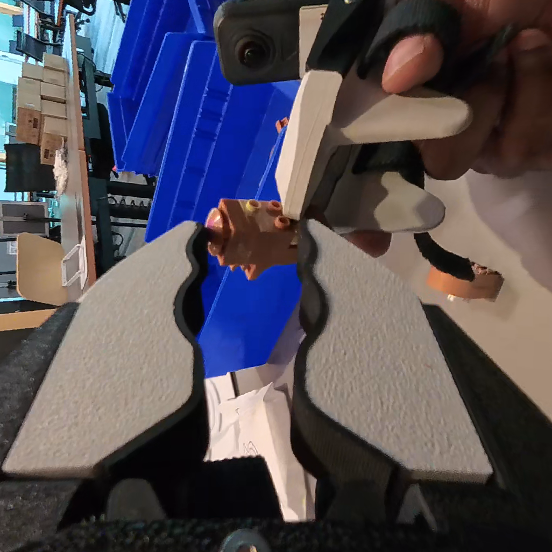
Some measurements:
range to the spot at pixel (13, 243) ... 248.5 cm.
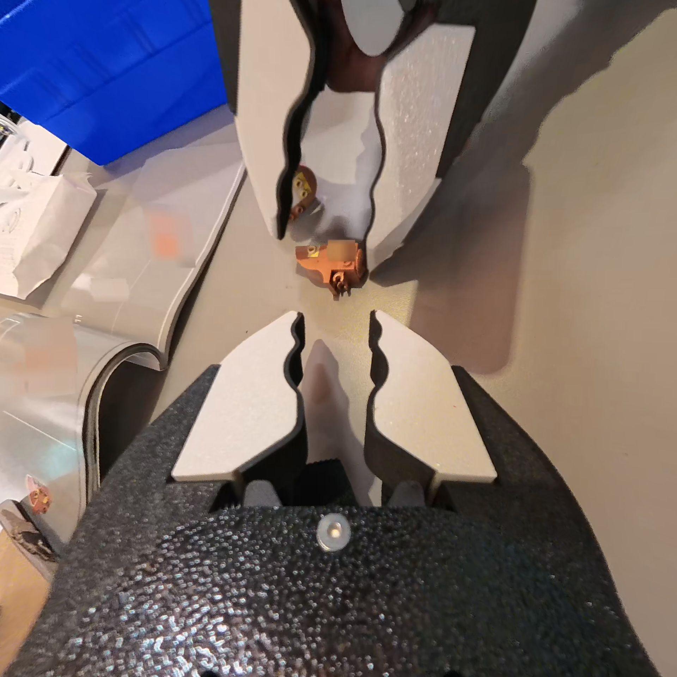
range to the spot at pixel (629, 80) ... 15.3 cm.
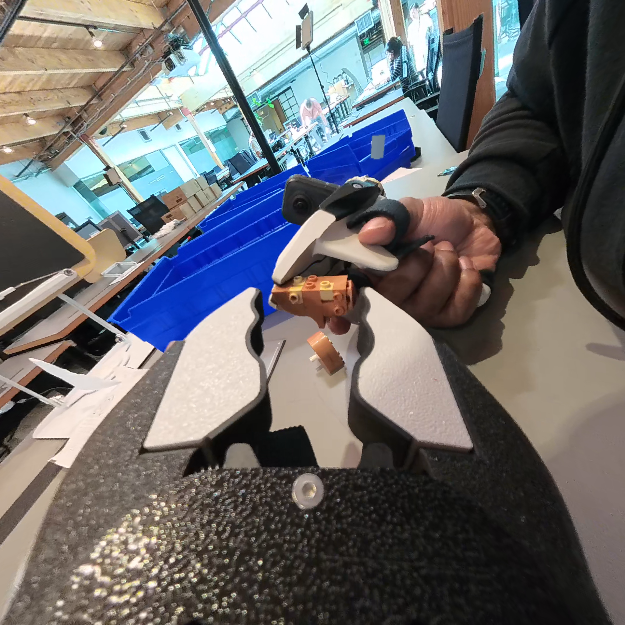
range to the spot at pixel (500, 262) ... 25.2 cm.
